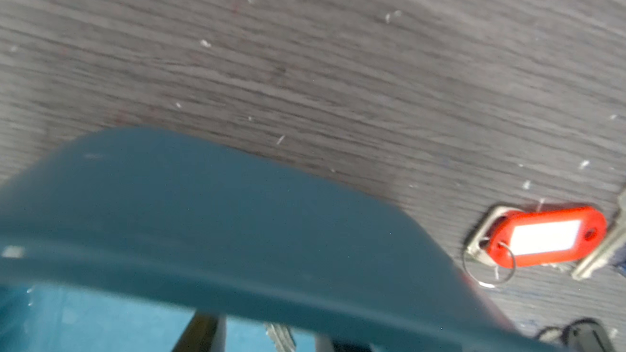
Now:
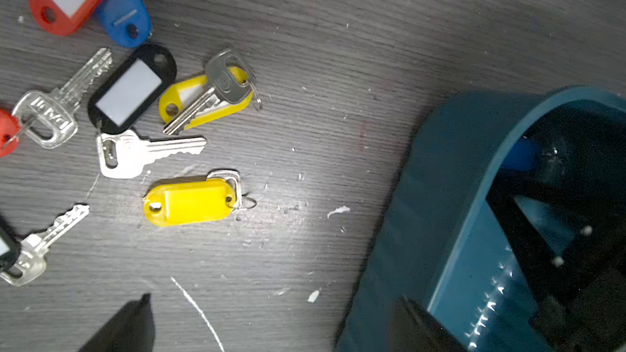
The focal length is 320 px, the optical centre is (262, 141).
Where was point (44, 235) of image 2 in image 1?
out of view
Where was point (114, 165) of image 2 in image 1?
out of view
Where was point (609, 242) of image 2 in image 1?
moved
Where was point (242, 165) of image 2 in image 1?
out of view
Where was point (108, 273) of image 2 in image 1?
out of view
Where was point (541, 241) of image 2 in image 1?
moved
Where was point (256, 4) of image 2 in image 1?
out of view
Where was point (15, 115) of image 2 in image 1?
out of view
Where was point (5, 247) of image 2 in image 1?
out of view
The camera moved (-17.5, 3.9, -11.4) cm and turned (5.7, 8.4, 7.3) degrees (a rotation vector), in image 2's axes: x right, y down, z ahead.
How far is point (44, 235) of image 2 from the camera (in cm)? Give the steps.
In image 1: out of view, so can't triangulate
Estimated depth: about 16.2 cm
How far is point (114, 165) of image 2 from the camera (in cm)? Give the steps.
In image 1: out of view, so can't triangulate
Estimated depth: about 16.3 cm
